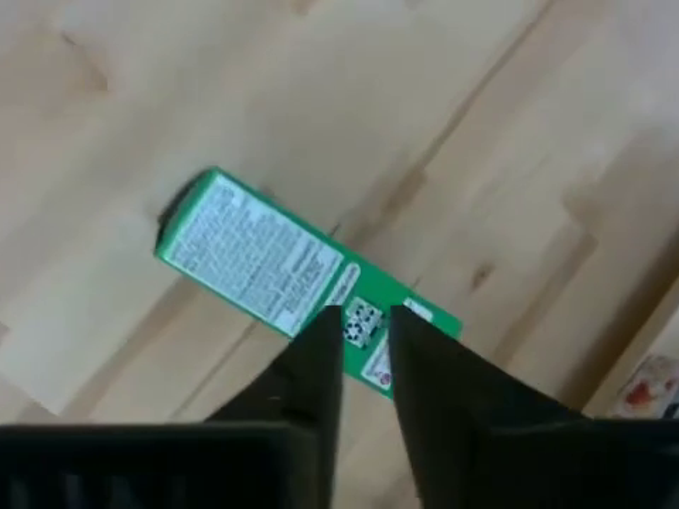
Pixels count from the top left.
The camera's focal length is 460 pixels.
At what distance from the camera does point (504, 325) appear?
It's roughly 273 millimeters from the lens.
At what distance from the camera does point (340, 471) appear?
It's roughly 254 millimeters from the lens.
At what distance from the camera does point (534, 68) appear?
It's roughly 273 millimeters from the lens.
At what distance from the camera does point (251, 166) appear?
It's roughly 240 millimeters from the lens.
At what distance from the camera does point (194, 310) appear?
It's roughly 236 millimeters from the lens.
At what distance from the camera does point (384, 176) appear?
It's roughly 256 millimeters from the lens.
